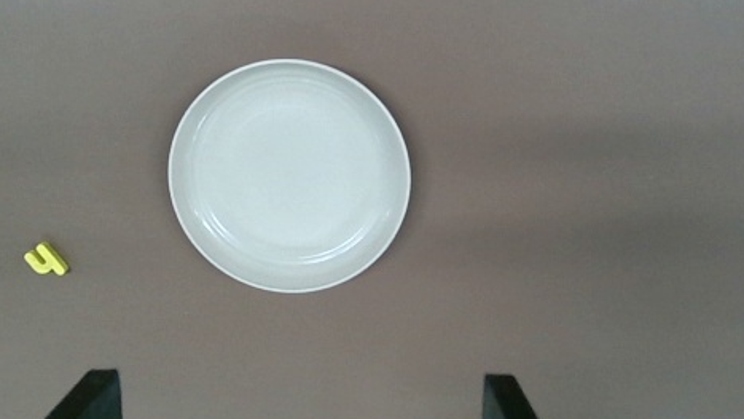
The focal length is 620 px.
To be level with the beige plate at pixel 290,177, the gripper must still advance 37 cm.
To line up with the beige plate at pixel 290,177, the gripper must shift left.
